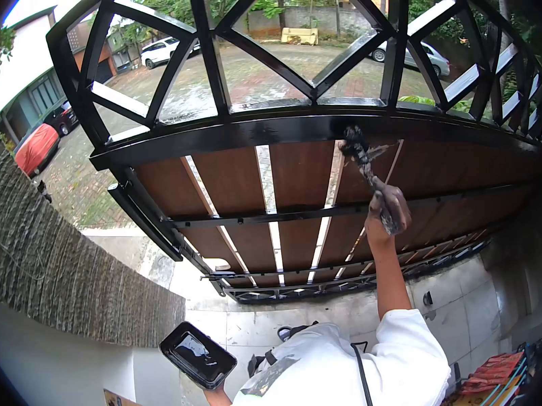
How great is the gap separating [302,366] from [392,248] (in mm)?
256

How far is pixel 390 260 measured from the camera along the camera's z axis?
1.078 feet

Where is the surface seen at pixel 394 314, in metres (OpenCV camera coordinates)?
(0.238, 0.218, 0.308)

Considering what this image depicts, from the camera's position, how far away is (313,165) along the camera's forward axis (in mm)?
450

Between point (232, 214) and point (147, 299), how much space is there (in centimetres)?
95.3

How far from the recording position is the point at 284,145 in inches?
16.28

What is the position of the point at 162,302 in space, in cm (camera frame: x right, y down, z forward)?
(-73.4, 67.7, 115.3)

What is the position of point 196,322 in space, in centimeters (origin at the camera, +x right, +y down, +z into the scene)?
(-59.3, 95.6, 138.4)

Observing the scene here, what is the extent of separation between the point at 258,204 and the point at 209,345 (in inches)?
15.99

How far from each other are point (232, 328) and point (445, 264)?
1.94 m

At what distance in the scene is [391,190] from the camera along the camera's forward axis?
26.0cm

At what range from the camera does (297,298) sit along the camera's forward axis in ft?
4.73

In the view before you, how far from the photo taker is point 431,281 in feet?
4.30

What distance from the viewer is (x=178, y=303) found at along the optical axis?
1390 mm

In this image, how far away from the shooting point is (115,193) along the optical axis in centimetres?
39.9

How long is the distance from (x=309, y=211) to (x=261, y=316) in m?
1.16

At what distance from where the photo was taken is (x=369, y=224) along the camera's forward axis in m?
0.30
